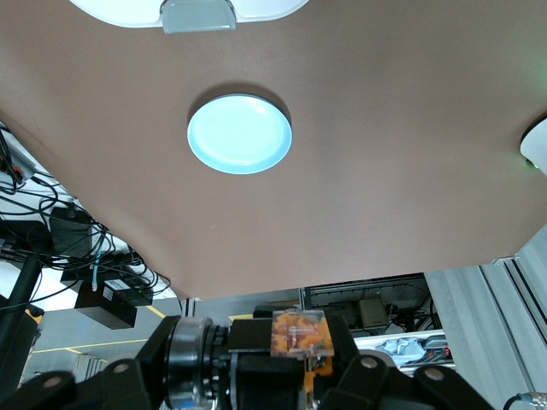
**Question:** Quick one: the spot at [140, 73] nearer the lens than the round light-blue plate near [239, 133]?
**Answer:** Yes.

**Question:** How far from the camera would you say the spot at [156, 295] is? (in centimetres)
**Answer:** The depth is 119.3 cm.

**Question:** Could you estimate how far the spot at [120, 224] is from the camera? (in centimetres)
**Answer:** The spot at [120, 224] sits about 83.4 cm away.

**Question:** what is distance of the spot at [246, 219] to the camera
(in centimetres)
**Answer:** The spot at [246, 219] sits about 85.6 cm away.

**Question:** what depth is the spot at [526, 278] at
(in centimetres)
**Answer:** Approximately 146.7 cm.

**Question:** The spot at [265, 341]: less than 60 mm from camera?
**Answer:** No.

